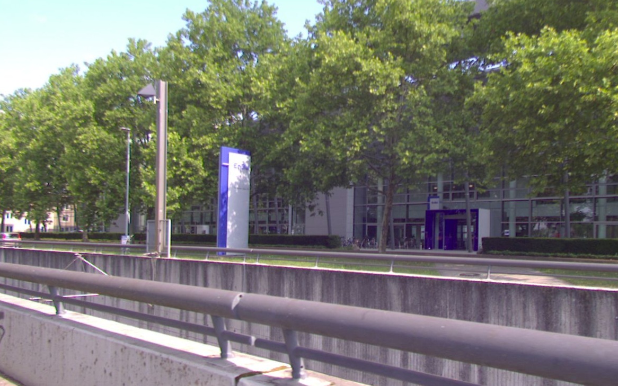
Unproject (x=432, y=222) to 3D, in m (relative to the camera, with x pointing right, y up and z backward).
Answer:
(13.86, -3.16, -58.43)

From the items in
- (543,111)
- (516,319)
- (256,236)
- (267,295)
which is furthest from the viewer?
(256,236)

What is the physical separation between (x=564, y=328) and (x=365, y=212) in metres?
49.1

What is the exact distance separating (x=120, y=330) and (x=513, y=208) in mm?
41725

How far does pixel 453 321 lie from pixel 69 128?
43078 mm

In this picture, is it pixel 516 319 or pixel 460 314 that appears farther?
pixel 460 314

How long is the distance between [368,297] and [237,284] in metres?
4.86

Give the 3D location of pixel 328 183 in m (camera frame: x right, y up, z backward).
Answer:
(1.15, 0.51, -29.66)

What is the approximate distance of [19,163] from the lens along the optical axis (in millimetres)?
66122

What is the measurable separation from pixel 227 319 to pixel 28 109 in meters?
50.3

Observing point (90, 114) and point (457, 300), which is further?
point (90, 114)

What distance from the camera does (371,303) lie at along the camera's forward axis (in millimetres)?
11794

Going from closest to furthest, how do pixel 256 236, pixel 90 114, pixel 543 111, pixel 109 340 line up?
pixel 543 111
pixel 109 340
pixel 256 236
pixel 90 114

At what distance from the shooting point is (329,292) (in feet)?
41.8

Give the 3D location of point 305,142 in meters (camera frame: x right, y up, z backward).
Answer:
(-0.13, 2.49, -27.35)

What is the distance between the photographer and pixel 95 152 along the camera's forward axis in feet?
141

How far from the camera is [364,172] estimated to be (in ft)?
89.3

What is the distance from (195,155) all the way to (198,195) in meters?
2.35

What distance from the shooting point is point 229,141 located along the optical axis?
108 feet

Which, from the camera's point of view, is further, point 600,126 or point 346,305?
point 600,126

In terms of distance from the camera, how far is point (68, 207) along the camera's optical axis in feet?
200

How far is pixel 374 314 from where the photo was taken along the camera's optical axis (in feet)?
38.2

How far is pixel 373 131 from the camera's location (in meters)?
23.6
